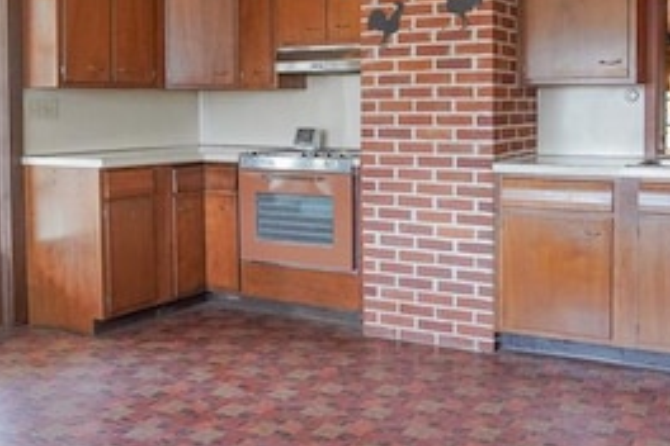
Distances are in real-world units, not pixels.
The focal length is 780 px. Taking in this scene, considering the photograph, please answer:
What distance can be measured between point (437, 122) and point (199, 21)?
198 centimetres

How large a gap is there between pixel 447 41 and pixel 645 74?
1084 mm

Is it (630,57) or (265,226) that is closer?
(630,57)

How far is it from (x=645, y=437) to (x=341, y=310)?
6.95 ft

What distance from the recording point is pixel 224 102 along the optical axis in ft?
18.8

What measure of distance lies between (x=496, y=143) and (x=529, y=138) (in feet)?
1.56

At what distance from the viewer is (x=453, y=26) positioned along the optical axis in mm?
3968

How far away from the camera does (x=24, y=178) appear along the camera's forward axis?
4.85 metres

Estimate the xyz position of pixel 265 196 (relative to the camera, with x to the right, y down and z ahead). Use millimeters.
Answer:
(-397, -180, 4896)

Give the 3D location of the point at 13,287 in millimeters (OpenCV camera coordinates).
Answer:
(-1781, 332, 4897)

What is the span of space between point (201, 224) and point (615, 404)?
2884 millimetres

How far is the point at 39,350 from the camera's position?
4.43 m

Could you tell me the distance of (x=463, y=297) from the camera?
162 inches

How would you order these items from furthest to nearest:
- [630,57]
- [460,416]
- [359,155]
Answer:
[359,155] > [630,57] > [460,416]

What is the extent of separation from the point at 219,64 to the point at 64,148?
1.05 meters

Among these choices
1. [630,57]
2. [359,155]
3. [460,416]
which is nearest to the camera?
[460,416]

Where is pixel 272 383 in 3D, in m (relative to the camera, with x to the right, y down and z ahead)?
(-0.25, 0.71, 3.74)

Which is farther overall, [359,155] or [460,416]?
[359,155]

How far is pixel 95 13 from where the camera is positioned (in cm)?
480

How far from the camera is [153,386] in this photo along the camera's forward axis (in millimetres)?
3797

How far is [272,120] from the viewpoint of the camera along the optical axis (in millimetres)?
5488

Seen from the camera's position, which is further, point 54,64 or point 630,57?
point 54,64

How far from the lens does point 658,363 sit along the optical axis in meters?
3.66
